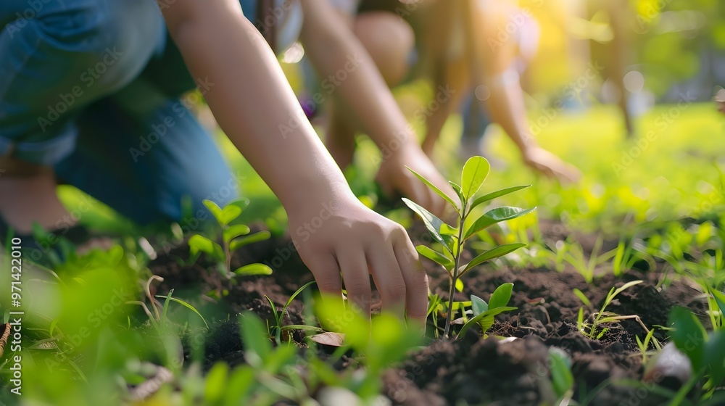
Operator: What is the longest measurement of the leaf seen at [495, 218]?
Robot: 2.4 inches
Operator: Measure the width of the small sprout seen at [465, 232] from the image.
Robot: 4.3 inches
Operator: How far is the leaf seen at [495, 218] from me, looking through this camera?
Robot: 24.4 inches
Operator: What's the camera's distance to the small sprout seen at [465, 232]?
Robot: 26.0 inches
